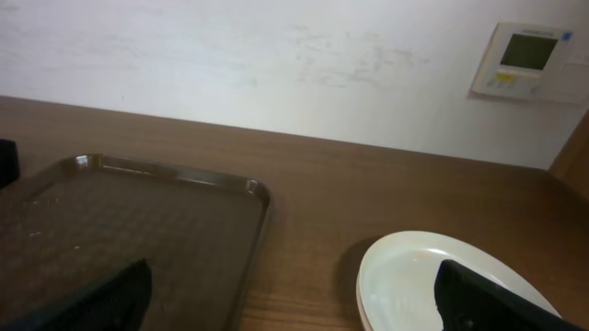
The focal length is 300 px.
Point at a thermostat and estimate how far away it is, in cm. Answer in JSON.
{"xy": [521, 60], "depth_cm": 53.0}
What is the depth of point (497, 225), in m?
0.434
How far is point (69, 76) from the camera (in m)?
0.598
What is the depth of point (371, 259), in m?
0.312
